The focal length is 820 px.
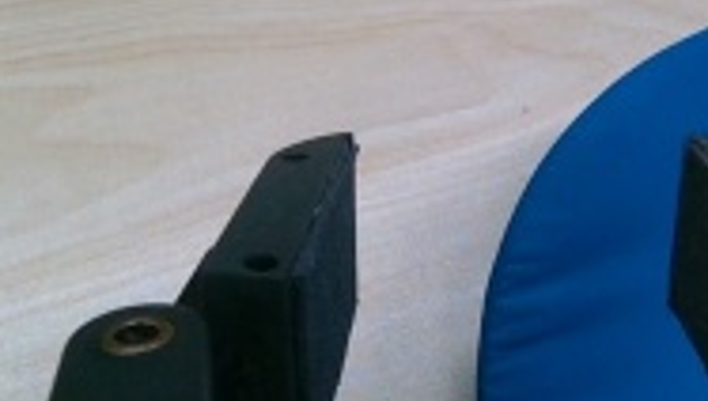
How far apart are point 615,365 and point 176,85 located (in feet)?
0.366

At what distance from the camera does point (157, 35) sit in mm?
196

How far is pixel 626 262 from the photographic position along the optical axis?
135 mm

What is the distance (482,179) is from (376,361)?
0.047 metres

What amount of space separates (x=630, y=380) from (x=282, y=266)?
0.266 ft

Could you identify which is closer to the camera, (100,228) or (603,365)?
(603,365)

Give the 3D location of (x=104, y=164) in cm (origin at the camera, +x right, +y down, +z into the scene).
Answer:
(-5.0, -0.7, 17.6)

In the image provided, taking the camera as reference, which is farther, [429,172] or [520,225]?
[429,172]

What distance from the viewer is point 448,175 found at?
0.176 meters

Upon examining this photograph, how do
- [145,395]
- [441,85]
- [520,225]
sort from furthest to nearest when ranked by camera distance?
1. [441,85]
2. [520,225]
3. [145,395]

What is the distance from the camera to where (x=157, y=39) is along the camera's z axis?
0.641 ft

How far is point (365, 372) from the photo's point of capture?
15.1cm

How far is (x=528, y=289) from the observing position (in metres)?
0.132

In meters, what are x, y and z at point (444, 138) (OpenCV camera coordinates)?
(0.021, -0.014, 0.181)

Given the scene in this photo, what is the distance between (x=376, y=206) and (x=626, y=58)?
76 millimetres

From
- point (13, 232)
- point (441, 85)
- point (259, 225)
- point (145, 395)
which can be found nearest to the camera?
point (145, 395)

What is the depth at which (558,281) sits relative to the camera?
0.437 feet

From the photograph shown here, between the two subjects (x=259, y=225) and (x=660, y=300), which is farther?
(x=660, y=300)

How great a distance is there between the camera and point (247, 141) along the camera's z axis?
0.179 meters

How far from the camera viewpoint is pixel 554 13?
0.204 m

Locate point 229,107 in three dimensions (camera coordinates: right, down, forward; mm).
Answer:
(-26, -20, 185)

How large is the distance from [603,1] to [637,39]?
0.015m

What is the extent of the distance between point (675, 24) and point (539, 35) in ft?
0.123
